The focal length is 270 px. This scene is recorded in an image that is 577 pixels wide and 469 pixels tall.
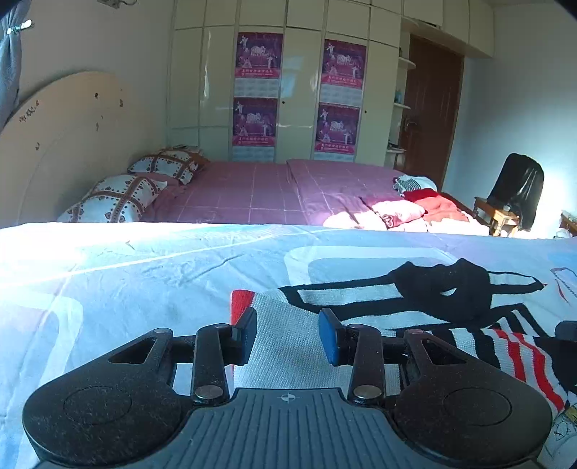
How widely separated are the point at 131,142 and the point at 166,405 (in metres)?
1.809

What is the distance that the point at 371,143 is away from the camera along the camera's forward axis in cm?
241.5

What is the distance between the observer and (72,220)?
748mm

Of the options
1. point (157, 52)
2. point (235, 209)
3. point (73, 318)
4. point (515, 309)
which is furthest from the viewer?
point (157, 52)

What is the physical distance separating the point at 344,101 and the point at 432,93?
54.29 inches

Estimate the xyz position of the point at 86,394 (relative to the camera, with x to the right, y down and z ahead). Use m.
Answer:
(-0.053, 0.037, 0.049)

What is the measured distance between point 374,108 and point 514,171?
1.553m

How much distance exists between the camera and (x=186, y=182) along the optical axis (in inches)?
56.16

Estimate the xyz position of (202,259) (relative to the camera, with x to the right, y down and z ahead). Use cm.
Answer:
(-9.6, 0.9, 29.6)

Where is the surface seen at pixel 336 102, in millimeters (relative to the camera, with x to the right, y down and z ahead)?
(433, -1350, 2179)

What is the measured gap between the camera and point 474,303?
0.822 ft

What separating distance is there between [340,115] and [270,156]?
30.06 inches

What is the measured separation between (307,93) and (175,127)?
1.217m

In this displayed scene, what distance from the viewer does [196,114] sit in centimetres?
210.4

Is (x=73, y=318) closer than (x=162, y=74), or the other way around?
(x=73, y=318)

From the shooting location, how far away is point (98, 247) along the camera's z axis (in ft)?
0.977

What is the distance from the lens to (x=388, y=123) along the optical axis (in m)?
2.318

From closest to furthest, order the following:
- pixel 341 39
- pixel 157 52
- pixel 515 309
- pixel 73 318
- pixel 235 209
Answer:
pixel 73 318, pixel 515 309, pixel 235 209, pixel 157 52, pixel 341 39

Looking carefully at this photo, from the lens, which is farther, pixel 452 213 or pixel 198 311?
pixel 452 213

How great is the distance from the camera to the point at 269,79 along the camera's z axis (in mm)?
2020

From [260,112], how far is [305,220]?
157.4 centimetres

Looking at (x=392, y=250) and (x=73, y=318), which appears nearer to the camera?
(x=73, y=318)

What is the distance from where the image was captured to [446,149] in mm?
2938
